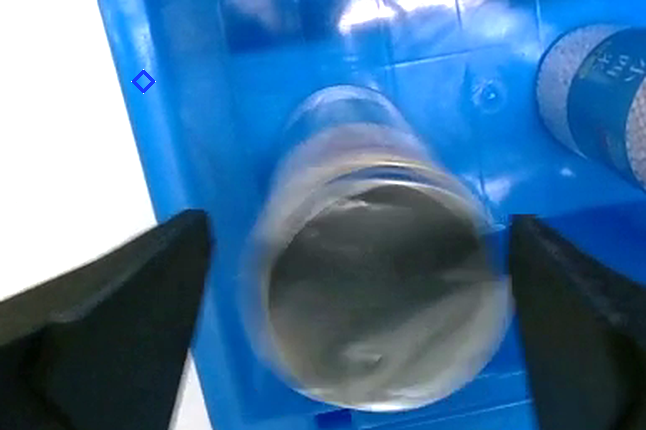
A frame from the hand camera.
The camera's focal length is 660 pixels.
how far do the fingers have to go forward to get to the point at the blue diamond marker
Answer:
Around 0.043m.
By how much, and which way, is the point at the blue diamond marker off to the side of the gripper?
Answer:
Left: 0.058m.
